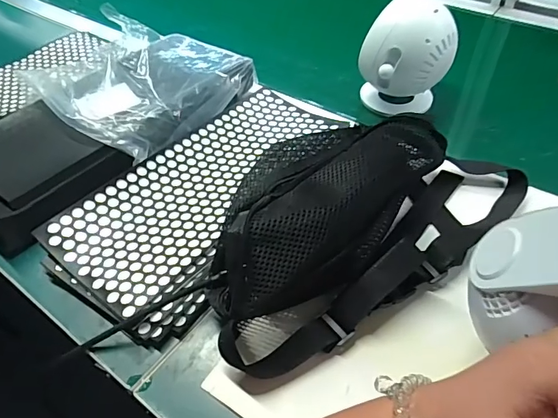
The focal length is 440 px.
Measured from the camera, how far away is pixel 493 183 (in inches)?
18.45

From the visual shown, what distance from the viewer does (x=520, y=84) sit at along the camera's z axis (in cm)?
97.2

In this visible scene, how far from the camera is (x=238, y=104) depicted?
0.55 m

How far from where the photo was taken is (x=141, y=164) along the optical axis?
0.46m

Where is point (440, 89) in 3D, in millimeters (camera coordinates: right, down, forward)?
(337, -250, 918)

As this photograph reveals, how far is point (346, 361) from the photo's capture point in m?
0.33

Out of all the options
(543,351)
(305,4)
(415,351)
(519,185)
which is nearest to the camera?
(543,351)

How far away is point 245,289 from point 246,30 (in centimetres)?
209.9

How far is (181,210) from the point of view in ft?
1.44

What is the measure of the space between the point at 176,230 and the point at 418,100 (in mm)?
364

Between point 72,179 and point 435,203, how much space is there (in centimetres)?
37.0

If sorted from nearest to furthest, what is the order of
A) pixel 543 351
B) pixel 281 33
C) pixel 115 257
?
pixel 543 351 → pixel 115 257 → pixel 281 33

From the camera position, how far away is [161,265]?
39.3cm

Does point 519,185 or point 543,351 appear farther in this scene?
point 519,185

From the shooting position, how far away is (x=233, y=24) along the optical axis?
2.24 metres

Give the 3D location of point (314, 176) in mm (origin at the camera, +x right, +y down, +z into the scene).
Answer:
(31, -28, 380)

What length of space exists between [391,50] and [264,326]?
33.8cm

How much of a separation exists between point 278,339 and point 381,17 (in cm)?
37.0

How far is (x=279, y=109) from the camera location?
21.76 inches

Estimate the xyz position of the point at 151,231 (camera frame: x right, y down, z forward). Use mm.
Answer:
(-123, 22, 421)

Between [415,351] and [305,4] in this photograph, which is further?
[305,4]

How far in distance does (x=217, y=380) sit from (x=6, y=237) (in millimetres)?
248

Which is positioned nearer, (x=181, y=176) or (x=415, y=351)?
(x=415, y=351)
